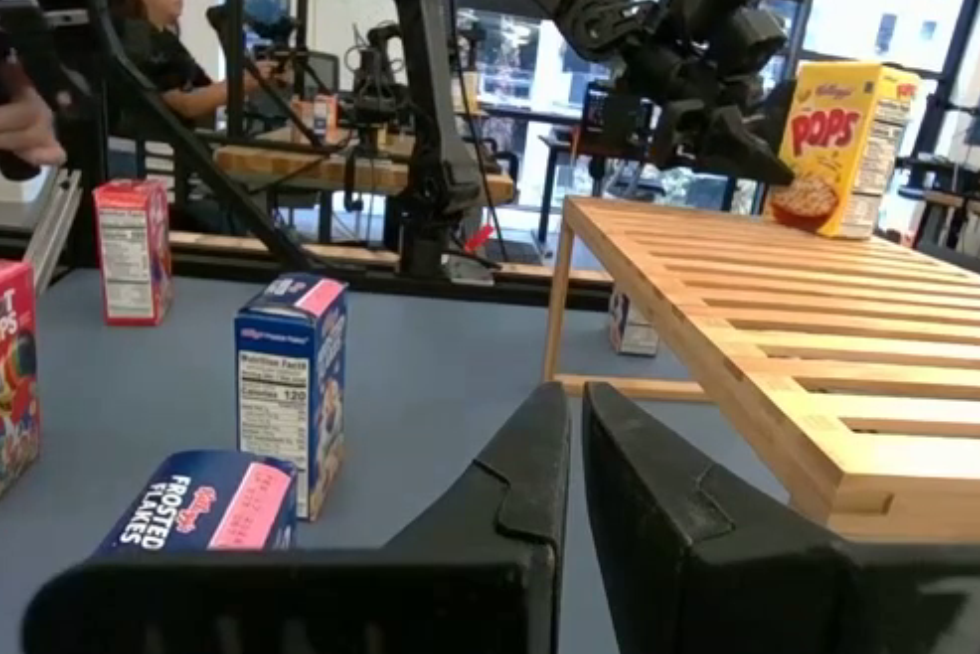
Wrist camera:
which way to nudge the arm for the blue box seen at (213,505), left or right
Left, judging by the image.

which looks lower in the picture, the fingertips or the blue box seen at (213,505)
The blue box seen at (213,505) is lower in the picture.

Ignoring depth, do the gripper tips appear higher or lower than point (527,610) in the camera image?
In the camera image, the gripper tips appear higher than point (527,610).

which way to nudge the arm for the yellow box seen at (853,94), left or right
Right, judging by the image.

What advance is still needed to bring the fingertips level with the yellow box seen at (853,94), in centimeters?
Approximately 37.4 centimeters.

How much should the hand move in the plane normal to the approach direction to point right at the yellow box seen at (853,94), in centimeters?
Move 22.0 centimeters right and 3.9 centimeters up.

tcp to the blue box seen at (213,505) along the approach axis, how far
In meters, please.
Around 0.052 meters forward.

